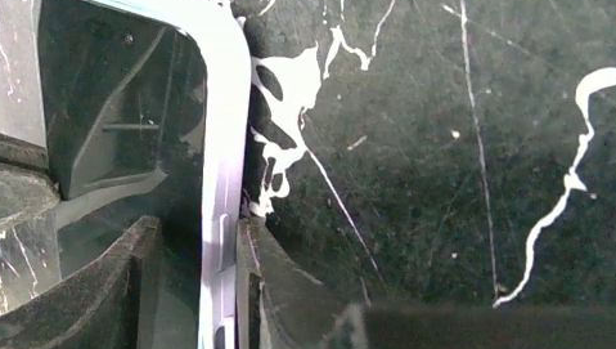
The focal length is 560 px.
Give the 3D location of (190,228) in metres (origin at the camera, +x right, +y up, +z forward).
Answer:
(-0.030, -0.014, 0.141)

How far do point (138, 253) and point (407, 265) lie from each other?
58mm

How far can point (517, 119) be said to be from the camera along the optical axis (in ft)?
0.329

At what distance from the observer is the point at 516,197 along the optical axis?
10.5 centimetres

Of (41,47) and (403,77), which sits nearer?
(403,77)

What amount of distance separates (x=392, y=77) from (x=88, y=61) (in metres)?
0.083

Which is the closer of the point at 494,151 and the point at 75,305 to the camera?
the point at 75,305

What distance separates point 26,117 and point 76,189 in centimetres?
6.6

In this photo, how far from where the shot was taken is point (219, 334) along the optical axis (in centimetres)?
15.7

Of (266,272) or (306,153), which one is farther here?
(306,153)

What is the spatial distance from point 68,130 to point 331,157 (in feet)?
0.278

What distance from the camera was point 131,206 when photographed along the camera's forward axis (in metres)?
0.154

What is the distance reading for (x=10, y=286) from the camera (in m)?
0.296

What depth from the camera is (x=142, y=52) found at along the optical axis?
130mm

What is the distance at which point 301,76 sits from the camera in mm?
124

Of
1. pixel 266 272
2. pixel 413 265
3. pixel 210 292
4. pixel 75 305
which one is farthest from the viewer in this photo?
pixel 210 292

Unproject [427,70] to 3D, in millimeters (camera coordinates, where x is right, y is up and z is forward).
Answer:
(21, 19, 106)

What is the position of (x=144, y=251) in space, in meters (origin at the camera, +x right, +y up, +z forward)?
(-0.036, -0.017, 0.121)

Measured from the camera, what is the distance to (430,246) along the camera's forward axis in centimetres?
12.0

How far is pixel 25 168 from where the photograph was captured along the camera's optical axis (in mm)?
168

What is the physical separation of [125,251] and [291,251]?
48 mm

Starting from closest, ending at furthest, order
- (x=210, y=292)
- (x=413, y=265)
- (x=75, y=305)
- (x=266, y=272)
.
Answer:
(x=75, y=305) → (x=266, y=272) → (x=413, y=265) → (x=210, y=292)
